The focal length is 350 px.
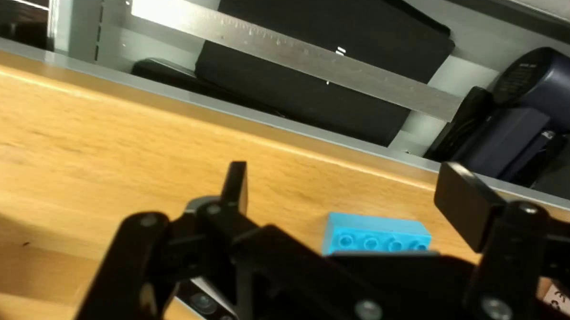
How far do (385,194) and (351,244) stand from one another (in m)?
0.042

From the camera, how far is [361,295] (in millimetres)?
70

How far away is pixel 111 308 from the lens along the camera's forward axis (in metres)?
0.074

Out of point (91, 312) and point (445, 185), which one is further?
point (445, 185)

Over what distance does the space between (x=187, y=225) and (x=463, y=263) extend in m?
0.082

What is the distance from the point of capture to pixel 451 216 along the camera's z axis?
151 millimetres

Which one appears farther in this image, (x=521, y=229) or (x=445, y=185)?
(x=445, y=185)

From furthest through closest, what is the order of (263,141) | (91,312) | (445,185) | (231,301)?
(263,141), (445,185), (231,301), (91,312)

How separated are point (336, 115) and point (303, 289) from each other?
34.7 centimetres

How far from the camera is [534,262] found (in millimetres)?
85

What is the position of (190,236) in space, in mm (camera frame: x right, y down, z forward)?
(-30, 24, 111)

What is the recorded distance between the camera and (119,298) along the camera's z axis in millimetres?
76

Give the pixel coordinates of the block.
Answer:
[376,231]

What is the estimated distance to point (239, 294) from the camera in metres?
0.101

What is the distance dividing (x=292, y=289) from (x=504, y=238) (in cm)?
5.9

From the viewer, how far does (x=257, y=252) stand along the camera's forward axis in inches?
3.44

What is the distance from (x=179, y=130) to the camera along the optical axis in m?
0.221

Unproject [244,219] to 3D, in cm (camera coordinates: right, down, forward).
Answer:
(-1.2, 1.8, 10.8)
